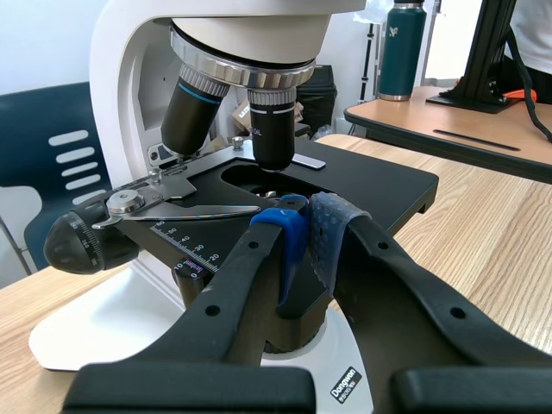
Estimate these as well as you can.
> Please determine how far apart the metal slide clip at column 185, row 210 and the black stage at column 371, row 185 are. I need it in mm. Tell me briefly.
Close to 99 millimetres.
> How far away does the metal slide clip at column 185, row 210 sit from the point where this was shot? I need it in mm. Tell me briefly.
Depth: 166 millimetres.
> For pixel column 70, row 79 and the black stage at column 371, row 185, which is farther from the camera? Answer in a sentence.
Pixel column 70, row 79 is further.
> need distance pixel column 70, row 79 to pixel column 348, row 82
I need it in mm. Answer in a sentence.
I get 1778 millimetres.
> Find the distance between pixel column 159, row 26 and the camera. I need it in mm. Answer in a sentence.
Pixel column 159, row 26 sits about 160 millimetres away.
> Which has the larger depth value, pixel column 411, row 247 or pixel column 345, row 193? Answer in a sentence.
Pixel column 411, row 247 is the farther one.
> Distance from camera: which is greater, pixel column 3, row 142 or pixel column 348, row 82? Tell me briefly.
pixel column 348, row 82
